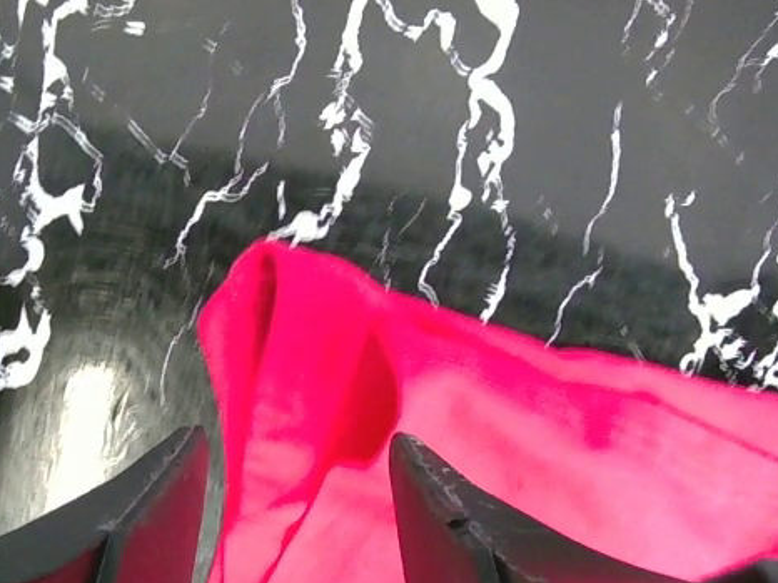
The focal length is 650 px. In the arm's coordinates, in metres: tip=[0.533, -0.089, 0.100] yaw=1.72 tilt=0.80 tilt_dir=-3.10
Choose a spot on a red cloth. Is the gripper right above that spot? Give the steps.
Red cloth: pixel (692, 478)
Spot straight below the gripper: (278, 412)
Gap right in the image ≈ 0.149 m
Gap up in the image ≈ -0.024 m
Image right, in the arm's axes = (cos(yaw), sin(yaw)) = (cos(1.72), sin(1.72)) = (-0.149, 0.989)
Image up, in the arm's axes = (-sin(yaw), cos(yaw)) = (-0.989, -0.149)
Move = gap right × image right + gap up × image up = 0.149 × (-0.149, 0.989) + (-0.024) × (-0.989, -0.149) = (0.002, 0.151) m
Goal = tip + move = (0.533, -0.089) + (0.002, 0.151) = (0.535, 0.062) m
Length of the move = √(0.002² + 0.151²) = 0.151 m
Lined up (within 0.02 m)? 0.151 ≥ 0.02, so no
